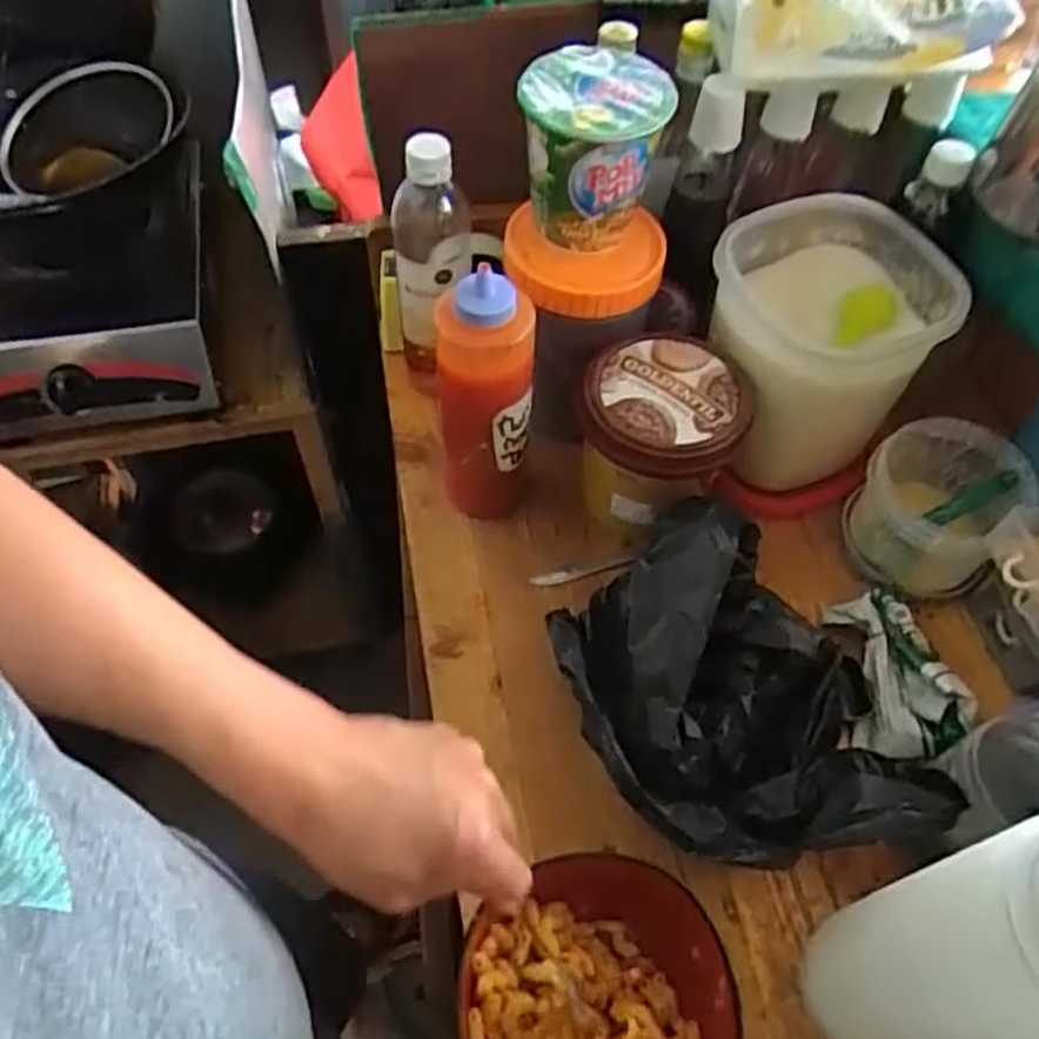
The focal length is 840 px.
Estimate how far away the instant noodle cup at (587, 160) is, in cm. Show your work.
Opposite edges: (597, 44), (597, 250)
True size ≈ 14.6 cm
Size in the image = 250 − 44 = 206 px
Distance = focal length × true size / size in the image = 840 × 14.6 / 206 = 59.5 cm
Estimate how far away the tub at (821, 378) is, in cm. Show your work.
Opposite edges: (808, 195), (806, 487)
True size ≈ 23.6 cm
Size in the image = √((808 − 806)² + (487 − 195)²) = 292 px
Distance = focal length × true size / size in the image = 840 × 23.6 / 292 = 67.9 cm
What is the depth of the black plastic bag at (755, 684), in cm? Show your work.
Opposite edges: (674, 511), (925, 836)
True size ≈ 26.8 cm
Size in the image = √((925 − 674)² + (836 − 511)²) = 411 px
Distance = focal length × true size / size in the image = 840 × 26.8 / 411 = 54.8 cm
